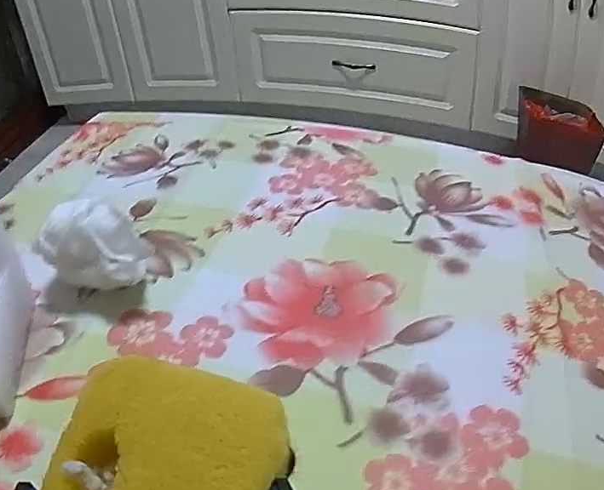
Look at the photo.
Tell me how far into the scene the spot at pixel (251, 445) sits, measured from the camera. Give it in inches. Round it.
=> Around 4 inches
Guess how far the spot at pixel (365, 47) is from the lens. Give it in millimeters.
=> Around 1500 millimeters
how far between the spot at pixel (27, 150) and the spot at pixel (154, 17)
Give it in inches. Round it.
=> Around 28 inches
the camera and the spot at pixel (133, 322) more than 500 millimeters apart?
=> No
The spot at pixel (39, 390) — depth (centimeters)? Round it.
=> Around 21 centimeters
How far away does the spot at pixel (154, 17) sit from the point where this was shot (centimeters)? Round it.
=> Around 155 centimeters
